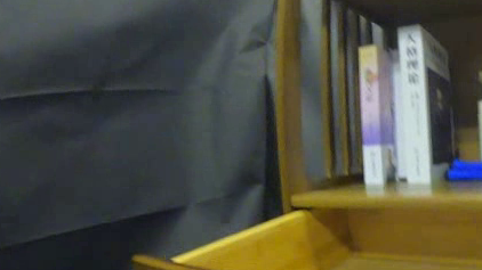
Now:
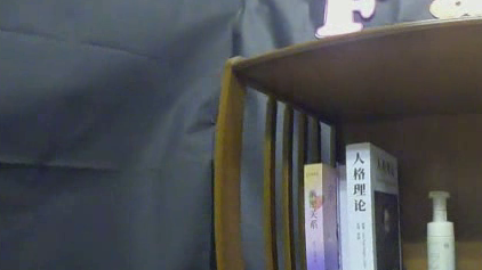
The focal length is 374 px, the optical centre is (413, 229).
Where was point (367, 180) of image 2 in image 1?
[419, 57]
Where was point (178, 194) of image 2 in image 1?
[233, 107]
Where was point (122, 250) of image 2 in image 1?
[178, 161]
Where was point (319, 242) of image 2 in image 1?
[374, 114]
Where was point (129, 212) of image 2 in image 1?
[185, 126]
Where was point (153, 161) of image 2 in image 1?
[207, 79]
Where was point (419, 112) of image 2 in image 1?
[468, 11]
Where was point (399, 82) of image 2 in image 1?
out of view
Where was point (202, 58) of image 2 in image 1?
out of view
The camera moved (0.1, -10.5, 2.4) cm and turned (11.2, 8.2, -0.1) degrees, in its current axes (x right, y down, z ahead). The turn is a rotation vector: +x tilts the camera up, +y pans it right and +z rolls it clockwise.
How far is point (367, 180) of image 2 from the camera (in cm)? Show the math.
Same point in image 1: (419, 57)
Lens distortion: too large to triangulate
Depth ≈ 50.6 cm
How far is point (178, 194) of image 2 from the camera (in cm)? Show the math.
Same point in image 1: (233, 107)
Lens distortion: too large to triangulate
Depth ≈ 86.2 cm
